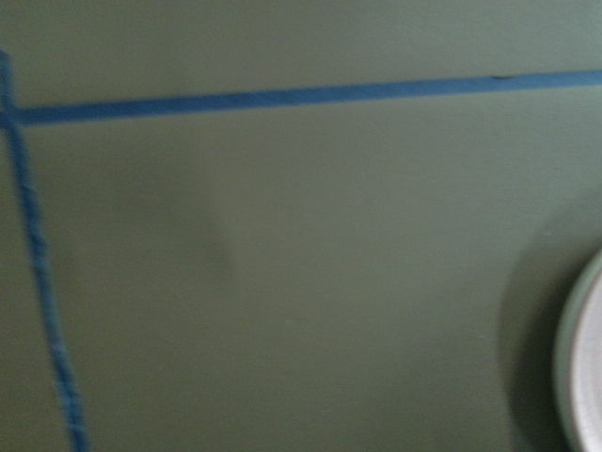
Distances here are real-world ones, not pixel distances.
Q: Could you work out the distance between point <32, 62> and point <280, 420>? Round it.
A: The distance from point <32, 62> to point <280, 420> is 26cm.
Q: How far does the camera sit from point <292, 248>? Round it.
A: The depth at point <292, 248> is 27cm.
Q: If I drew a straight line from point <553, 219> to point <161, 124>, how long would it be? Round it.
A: In the real scene, point <553, 219> and point <161, 124> are separated by 26cm, point to point.
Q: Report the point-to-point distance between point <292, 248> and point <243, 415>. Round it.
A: The estimated distance from point <243, 415> to point <292, 248> is 11cm.
